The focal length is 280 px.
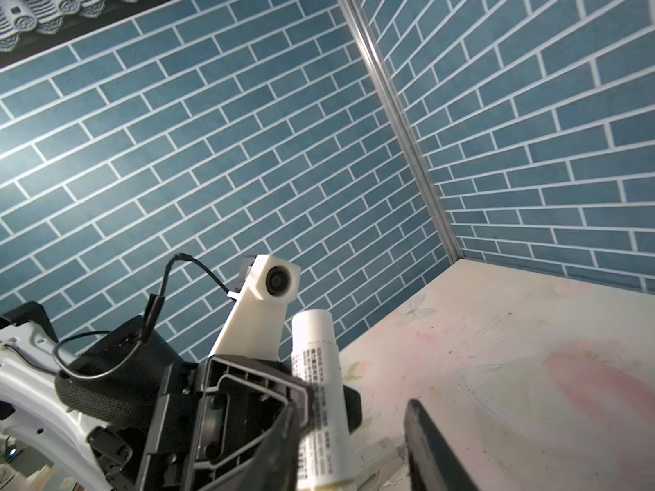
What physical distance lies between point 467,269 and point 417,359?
0.305 metres

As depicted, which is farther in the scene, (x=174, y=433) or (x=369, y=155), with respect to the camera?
(x=369, y=155)

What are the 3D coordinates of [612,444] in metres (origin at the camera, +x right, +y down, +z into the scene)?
(0.310, 0.202, 0.267)

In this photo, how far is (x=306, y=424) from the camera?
4.59 inches

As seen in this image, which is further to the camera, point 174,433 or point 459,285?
point 459,285

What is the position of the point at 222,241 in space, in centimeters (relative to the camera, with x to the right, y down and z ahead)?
(-24.9, -0.7, 68.8)

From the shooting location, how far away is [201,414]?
0.153m

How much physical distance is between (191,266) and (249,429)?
590 mm

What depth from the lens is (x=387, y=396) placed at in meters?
0.498

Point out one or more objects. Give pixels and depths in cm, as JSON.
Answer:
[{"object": "white glue stick", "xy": [318, 383], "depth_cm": 12.9}]

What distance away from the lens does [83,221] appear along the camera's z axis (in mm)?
626

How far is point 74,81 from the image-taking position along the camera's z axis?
608mm

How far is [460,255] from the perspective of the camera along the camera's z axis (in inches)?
32.46

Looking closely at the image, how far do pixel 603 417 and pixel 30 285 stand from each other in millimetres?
992

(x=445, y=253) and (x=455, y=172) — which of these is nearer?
(x=455, y=172)

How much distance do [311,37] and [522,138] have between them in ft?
1.771

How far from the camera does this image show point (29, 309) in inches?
13.79

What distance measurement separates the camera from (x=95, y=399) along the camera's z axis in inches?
7.98
